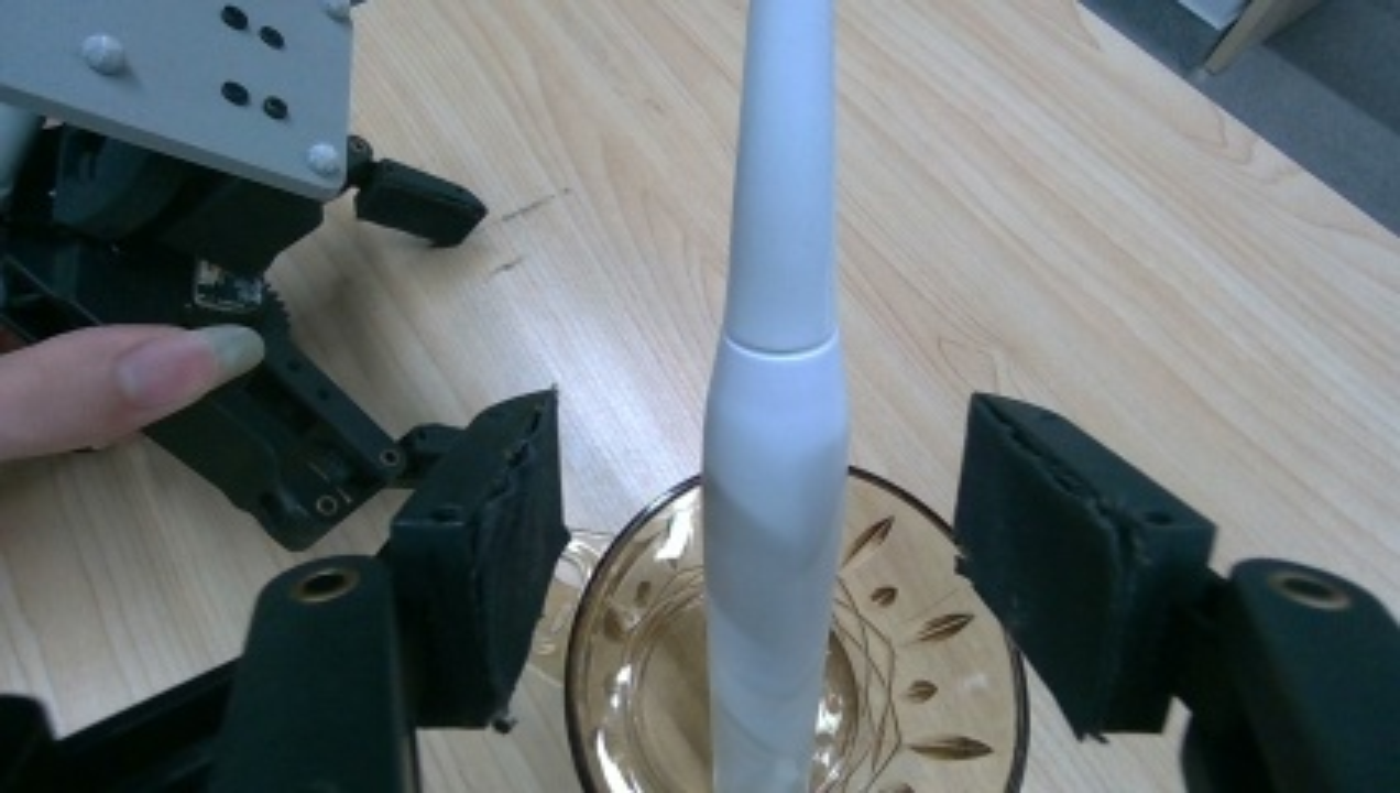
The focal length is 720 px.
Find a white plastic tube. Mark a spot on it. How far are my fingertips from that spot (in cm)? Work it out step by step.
Where the fingertips would meet: at (755, 437), depth ≈ 11.2 cm
White plastic tube: at (774, 408), depth ≈ 8.2 cm
Forward = object depth − fingertip depth = 8.2 − 11.2 = -3.0 cm
Right of the fingertips ≈ 0.0 cm
Down from the fingertips ≈ -0.5 cm
Straight-line distance = √(forward² + right² + down²) = √((-3.0)² + 0.0² + (-0.5)²) = 3.0 cm
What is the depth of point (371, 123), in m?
0.301
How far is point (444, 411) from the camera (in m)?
0.247
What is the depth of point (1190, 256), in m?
0.282
